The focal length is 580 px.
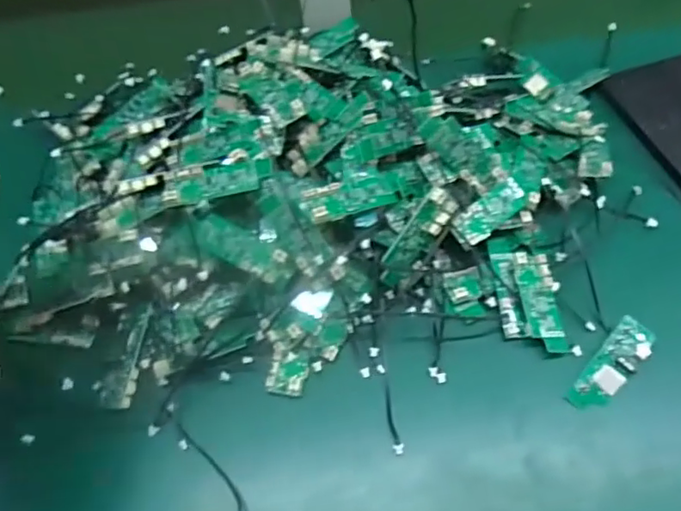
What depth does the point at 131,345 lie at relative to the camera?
1.245ft

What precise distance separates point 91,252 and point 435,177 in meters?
0.23

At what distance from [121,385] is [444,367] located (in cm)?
20.8

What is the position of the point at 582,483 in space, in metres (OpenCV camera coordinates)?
(0.140, 0.131, 0.334)

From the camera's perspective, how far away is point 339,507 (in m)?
0.34

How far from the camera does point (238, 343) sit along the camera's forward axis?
15.14 inches

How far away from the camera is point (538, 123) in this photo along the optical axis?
1.474ft

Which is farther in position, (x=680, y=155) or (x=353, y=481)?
(x=680, y=155)

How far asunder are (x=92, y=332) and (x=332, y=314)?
0.17m

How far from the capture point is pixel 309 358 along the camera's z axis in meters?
0.38

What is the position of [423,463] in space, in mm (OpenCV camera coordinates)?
(49, 124, 346)

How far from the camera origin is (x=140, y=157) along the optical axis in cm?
40.3

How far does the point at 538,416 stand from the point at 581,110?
25.3cm

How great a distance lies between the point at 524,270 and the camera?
15.63 inches

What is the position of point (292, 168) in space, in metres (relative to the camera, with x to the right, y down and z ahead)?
(-0.033, -0.060, 0.399)

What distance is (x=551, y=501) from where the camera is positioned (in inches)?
13.03

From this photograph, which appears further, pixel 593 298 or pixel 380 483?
pixel 593 298

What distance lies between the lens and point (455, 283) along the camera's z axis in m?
0.40

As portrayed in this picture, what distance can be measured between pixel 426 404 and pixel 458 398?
0.82 inches

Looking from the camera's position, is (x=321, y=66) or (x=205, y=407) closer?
(x=205, y=407)

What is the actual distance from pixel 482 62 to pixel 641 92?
0.14m

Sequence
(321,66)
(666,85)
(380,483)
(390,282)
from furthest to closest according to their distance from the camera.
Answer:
(666,85) → (321,66) → (390,282) → (380,483)

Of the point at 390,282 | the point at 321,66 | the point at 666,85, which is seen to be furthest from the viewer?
the point at 666,85
